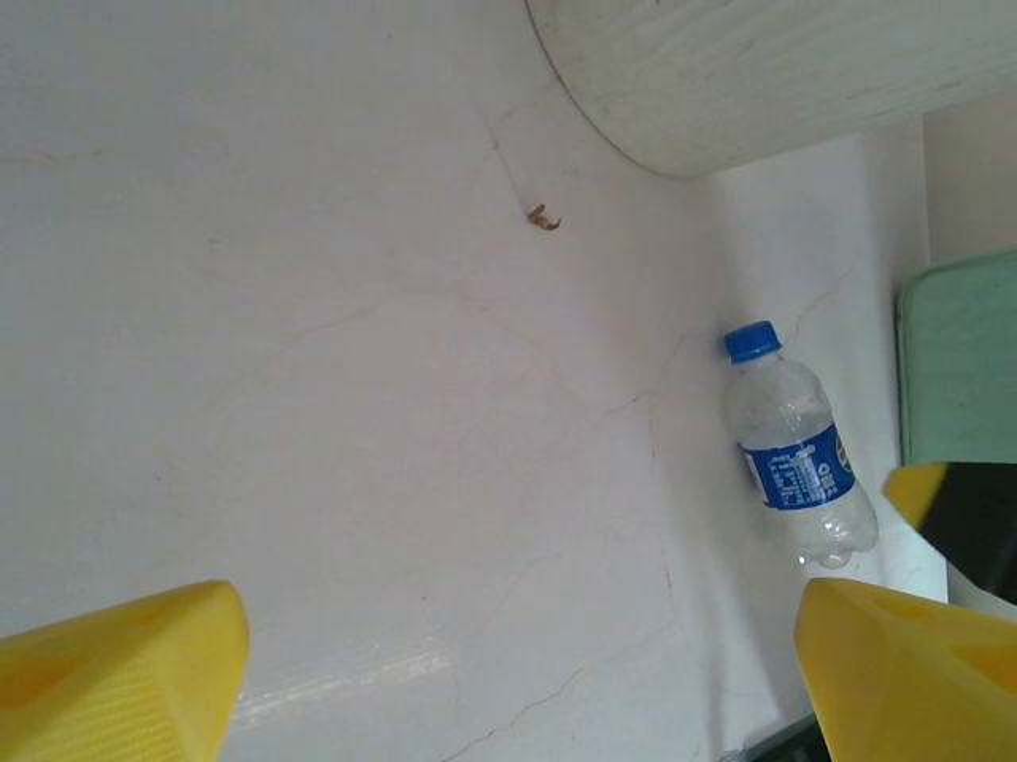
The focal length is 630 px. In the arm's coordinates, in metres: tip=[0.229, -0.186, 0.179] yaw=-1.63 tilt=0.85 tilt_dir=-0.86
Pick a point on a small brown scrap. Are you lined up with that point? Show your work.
Small brown scrap: at (544, 221)
Spot straight below the gripper: (227, 519)
Offset right in the picture ≈ 0.144 m
Offset up in the picture ≈ 0.138 m
Picture right, in the arm's axes = (cos(yaw), sin(yaw)) = (cos(-1.63), sin(-1.63)) = (-0.059, -0.998)
Picture up, in the arm's axes = (-sin(yaw), cos(yaw)) = (0.998, -0.059)
Move = offset right × picture right + offset up × picture up = 0.144 × (-0.059, -0.998) + 0.138 × (0.998, -0.059) = (0.129, -0.152) m
Goal = tip + move = (0.229, -0.186) + (0.129, -0.152) = (0.358, -0.338) m
Length of the move = √(0.129² + (-0.152)²) = 0.199 m
Lined up (within 0.02 m)? 0.199 ≥ 0.02, so no
